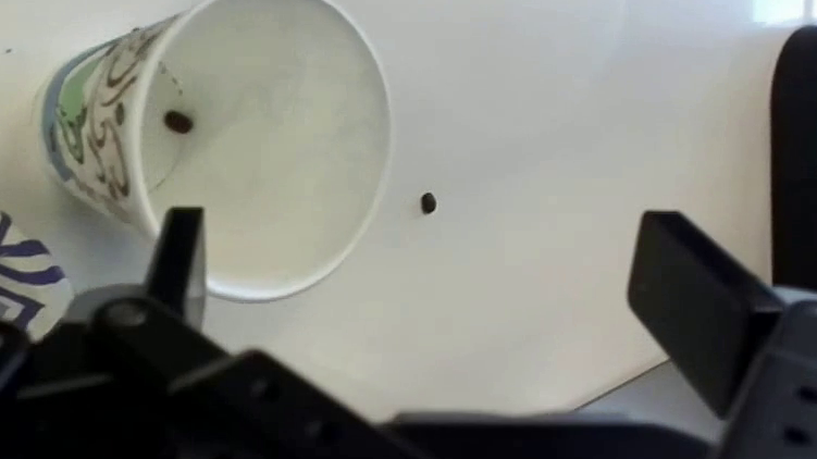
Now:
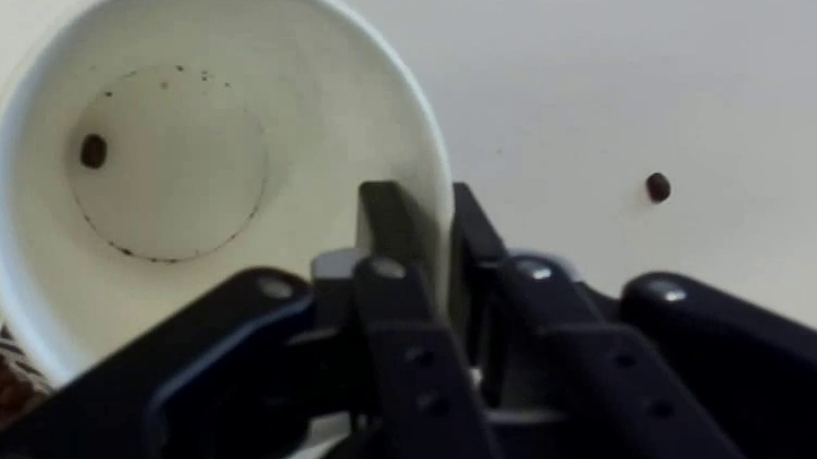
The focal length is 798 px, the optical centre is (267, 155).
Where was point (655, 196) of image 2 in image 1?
[425, 209]
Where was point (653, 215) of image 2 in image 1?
[421, 223]
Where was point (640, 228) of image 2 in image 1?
[412, 231]
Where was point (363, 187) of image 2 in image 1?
moved
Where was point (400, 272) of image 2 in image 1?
on the gripper
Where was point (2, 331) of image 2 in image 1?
out of view
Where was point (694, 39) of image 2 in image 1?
[463, 102]
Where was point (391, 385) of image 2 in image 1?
on the gripper
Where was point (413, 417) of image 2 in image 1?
on the gripper
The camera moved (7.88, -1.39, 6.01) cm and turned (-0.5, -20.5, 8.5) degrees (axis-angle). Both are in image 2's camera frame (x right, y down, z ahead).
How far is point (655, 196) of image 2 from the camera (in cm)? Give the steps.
In image 1: (425, 209)
Lens distortion: small
With the camera's turn undone = (425, 209) rotated by (0.5, 20.5, -8.5) degrees = (766, 159)
Shift in x = 766 - 655 = 111 px
Pixels from centre = 766 - 267 = 499 px
Depth = (focal length · move right - pixels from centre · move ahead) / shift = (798 · 7.88 - 499 · 6.01) / 111 = (6288.24 - 2998.99) / 111 = 3289.25 / 111 = 29.6 cm
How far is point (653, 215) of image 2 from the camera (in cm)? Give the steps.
In image 1: (421, 223)
Lens distortion: small
With the camera's turn undone = (421, 223) rotated by (0.5, 20.5, -8.5) degrees = (763, 175)
Shift in x = 763 - 653 = 110 px
Pixels from centre = 763 - 267 = 496 px
Depth = (focal length · move right - pixels from centre · move ahead) / shift = (798 · 7.88 - 496 · 6.01) / 110 = (6288.24 - 2980.96) / 110 = 3307.28 / 110 = 30.1 cm
